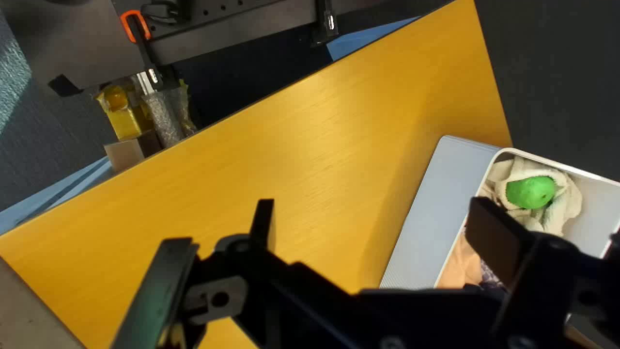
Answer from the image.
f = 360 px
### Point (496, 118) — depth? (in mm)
Somewhere near 686 mm.

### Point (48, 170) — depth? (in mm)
Somewhere near 1219 mm.

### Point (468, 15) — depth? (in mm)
Somewhere near 620 mm.

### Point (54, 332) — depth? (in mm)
Somewhere near 640 mm.

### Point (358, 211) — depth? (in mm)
Somewhere near 689 mm.

